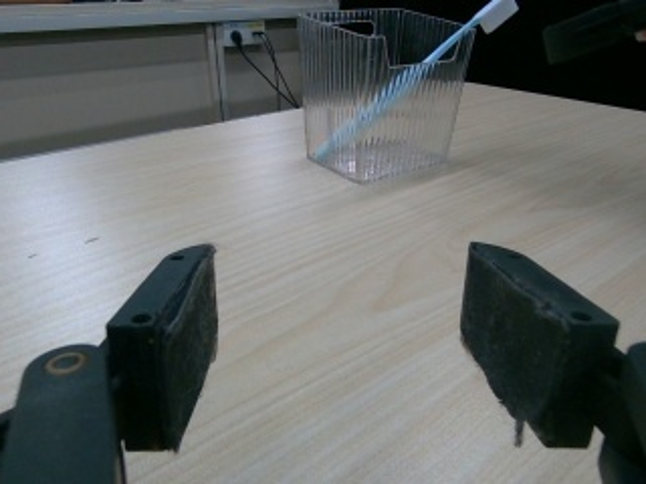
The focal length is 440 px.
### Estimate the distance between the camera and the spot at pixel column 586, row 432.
About 7.4 centimetres

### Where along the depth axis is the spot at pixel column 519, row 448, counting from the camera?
About 14.7 centimetres

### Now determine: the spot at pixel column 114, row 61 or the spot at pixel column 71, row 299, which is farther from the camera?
The spot at pixel column 114, row 61

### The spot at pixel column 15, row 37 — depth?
About 117.1 centimetres

